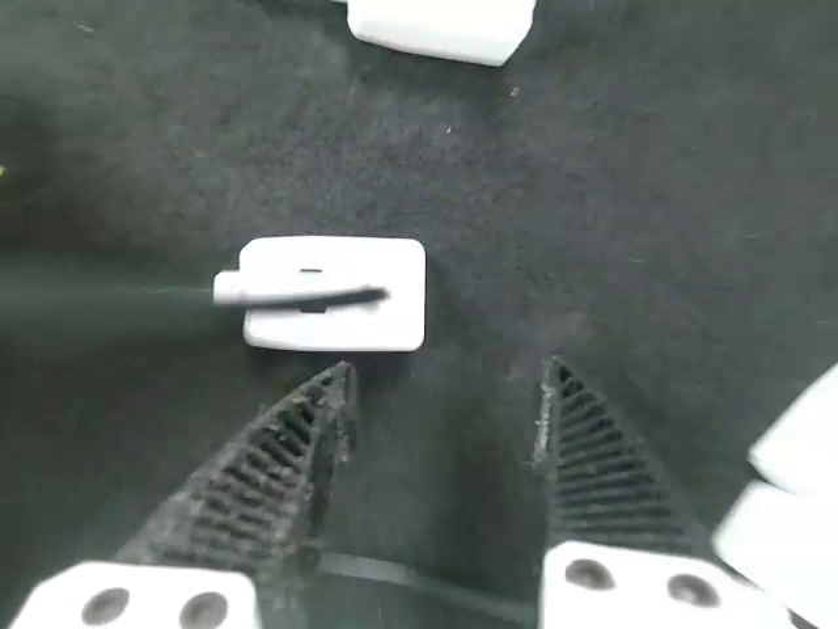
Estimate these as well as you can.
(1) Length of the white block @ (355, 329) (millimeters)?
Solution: ~58 mm
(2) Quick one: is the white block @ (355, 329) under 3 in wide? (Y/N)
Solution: Y
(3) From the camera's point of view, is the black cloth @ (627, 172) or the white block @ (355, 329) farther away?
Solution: The black cloth
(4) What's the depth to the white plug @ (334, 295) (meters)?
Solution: ~0.164 m
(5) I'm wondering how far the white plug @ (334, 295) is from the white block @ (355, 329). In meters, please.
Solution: ~0.011 m
